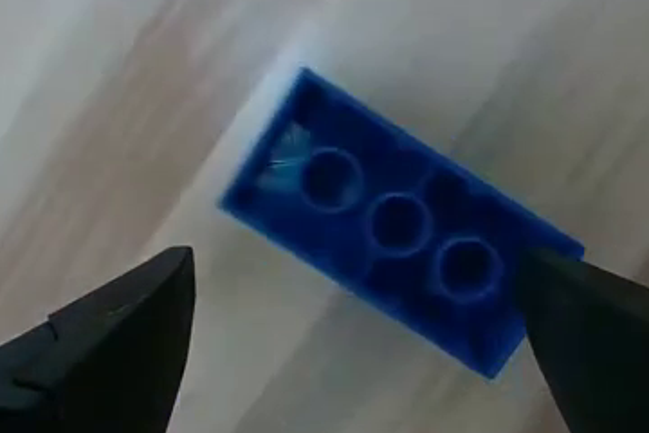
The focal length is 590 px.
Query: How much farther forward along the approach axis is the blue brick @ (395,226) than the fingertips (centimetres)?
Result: 0.9 centimetres
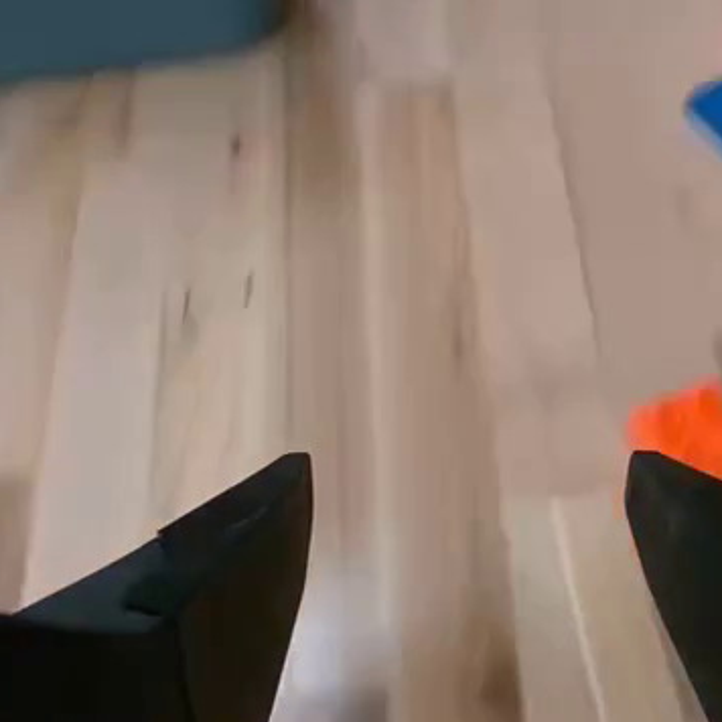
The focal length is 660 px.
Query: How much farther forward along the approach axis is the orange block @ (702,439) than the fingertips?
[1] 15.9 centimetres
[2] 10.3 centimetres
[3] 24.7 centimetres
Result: 2
